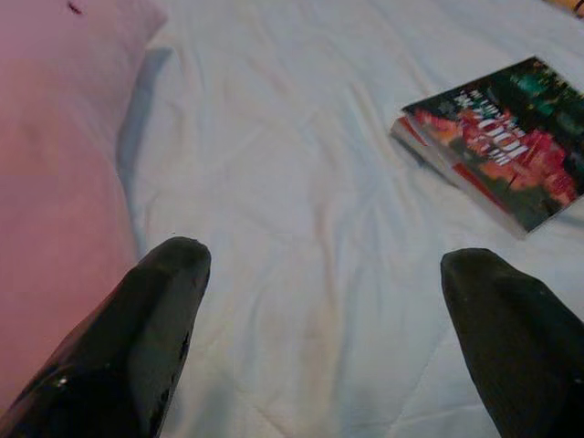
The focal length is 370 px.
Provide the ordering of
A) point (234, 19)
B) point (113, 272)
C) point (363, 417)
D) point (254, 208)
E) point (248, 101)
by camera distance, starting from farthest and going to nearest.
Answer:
point (234, 19), point (248, 101), point (254, 208), point (363, 417), point (113, 272)

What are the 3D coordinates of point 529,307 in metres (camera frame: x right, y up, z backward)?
(0.042, -0.016, -0.069)

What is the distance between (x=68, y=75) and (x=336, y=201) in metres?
0.186

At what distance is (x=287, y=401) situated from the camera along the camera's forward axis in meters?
0.218

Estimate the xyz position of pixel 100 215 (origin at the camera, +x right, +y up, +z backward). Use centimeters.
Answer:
(-9.1, 0.2, -17.4)

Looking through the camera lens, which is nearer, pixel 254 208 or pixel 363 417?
pixel 363 417

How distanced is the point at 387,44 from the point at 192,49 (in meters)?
0.223

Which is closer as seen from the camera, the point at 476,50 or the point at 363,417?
the point at 363,417

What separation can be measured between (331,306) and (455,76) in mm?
299

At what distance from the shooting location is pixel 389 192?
0.966 feet

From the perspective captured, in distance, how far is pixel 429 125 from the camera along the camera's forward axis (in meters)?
0.337

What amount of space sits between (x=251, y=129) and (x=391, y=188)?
133 mm

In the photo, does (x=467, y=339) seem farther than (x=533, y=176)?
No

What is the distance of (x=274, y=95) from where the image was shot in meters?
0.368

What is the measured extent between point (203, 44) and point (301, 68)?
0.393 ft

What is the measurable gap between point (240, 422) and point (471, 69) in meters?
0.405

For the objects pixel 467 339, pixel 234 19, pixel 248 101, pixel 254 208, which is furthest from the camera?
pixel 234 19

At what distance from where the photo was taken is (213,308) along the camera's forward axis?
0.757 feet

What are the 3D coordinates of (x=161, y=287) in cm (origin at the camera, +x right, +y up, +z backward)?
(-2.6, -1.3, -7.3)

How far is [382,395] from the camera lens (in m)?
0.226

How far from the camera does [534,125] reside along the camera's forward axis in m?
0.346

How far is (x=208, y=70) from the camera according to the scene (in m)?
0.391

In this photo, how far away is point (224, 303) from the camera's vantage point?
233mm
